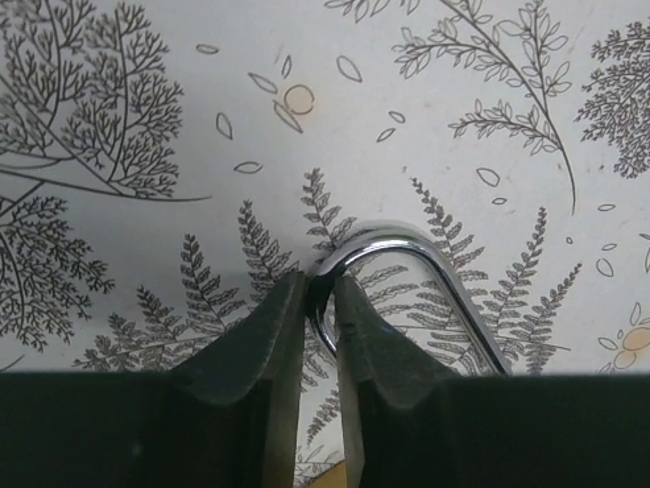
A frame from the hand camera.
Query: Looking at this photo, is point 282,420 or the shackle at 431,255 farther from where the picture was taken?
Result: The shackle at 431,255.
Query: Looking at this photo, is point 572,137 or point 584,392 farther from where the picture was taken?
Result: Point 572,137.
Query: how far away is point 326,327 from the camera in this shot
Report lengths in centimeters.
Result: That's 16.1 centimetres.
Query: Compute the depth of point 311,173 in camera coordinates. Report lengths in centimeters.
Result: About 13.5 centimetres from the camera.
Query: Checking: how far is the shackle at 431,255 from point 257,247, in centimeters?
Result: 5.1 centimetres
